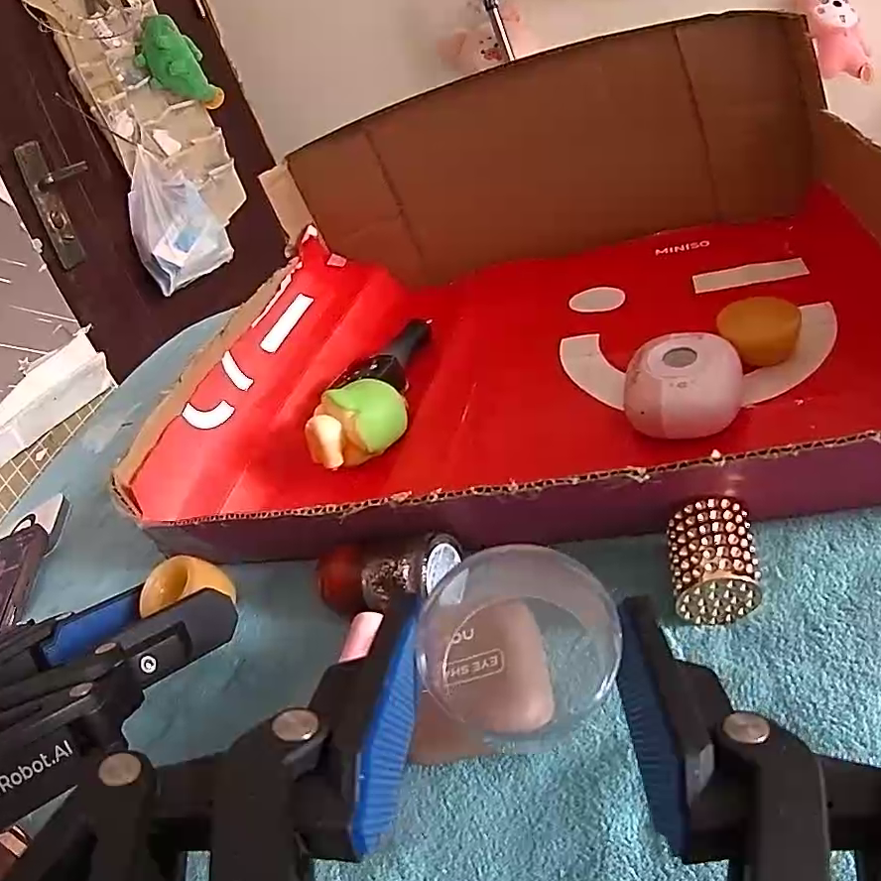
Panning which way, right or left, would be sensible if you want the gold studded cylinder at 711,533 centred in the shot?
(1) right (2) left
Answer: 1
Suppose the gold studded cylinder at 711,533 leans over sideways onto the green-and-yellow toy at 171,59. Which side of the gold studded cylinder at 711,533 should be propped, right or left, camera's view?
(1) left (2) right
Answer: 1
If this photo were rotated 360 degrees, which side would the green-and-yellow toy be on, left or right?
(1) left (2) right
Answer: 1
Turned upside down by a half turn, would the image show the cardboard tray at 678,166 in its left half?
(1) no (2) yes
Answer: 2
